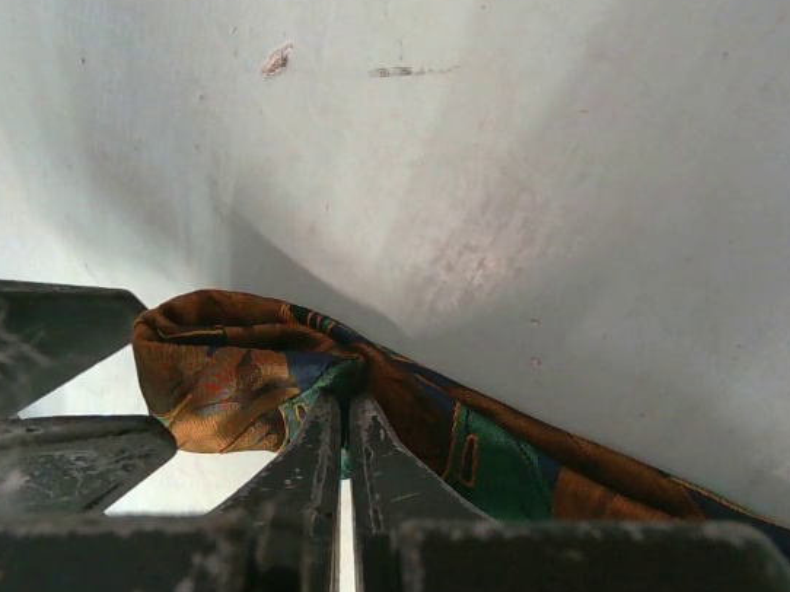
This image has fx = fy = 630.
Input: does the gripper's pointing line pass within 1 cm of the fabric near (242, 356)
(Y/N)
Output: N
